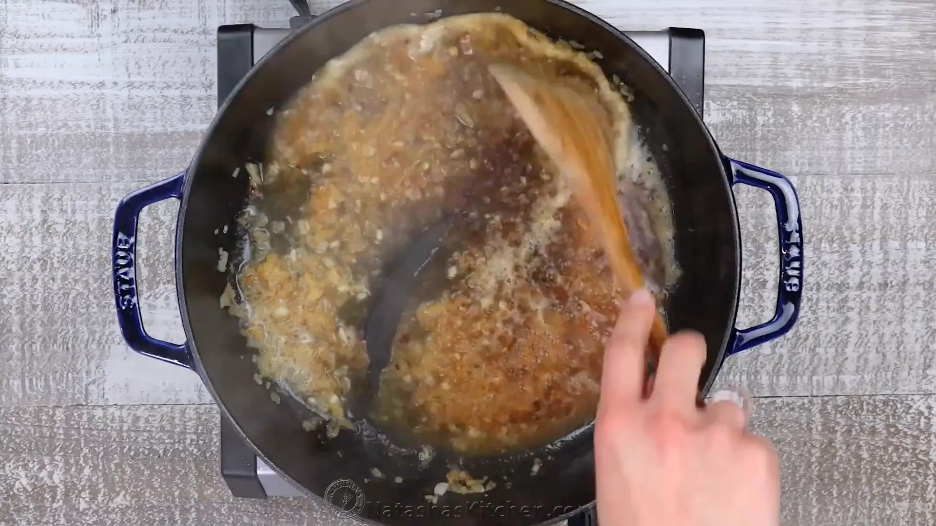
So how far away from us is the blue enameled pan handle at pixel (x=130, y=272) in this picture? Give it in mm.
About 443 mm.
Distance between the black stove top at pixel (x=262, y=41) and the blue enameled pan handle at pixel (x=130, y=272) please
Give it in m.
About 0.148 m.
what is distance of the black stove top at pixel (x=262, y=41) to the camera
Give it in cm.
About 49.4 cm.
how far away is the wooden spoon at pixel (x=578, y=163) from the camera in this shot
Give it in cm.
About 50.3 cm.
